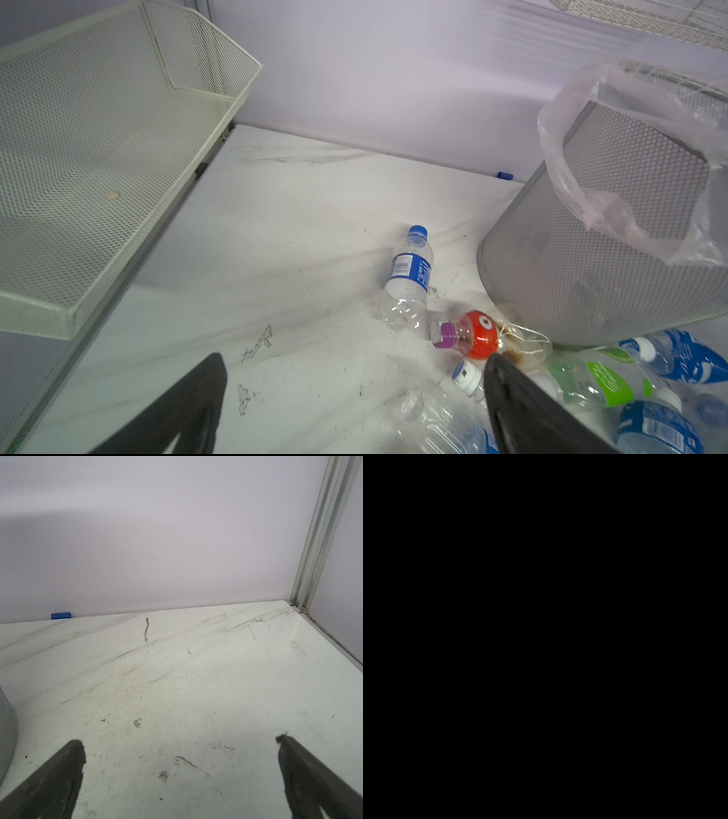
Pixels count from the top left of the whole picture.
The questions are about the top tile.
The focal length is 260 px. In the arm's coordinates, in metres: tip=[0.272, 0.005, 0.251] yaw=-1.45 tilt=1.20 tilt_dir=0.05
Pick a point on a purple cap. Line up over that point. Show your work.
Purple cap: at (445, 333)
Where the gripper would land: (315, 433)
Gap right in the picture ≈ 0.148 m
Gap up in the picture ≈ 0.088 m
Picture right, in the arm's axes = (cos(yaw), sin(yaw)) = (cos(-1.45), sin(-1.45)) = (0.121, -0.993)
Picture up, in the arm's axes = (-sin(yaw), cos(yaw)) = (0.993, 0.121)
Move = gap right × picture right + gap up × picture up = 0.148 × (0.121, -0.993) + 0.088 × (0.993, 0.121) = (0.105, -0.136) m
Target = tip + move = (0.272, 0.005) + (0.105, -0.136) = (0.377, -0.131) m
Length of the move = √(0.105² + (-0.136)²) = 0.172 m
Lined up before moving (within 0.02 m)? 0.172 ≥ 0.02, so no
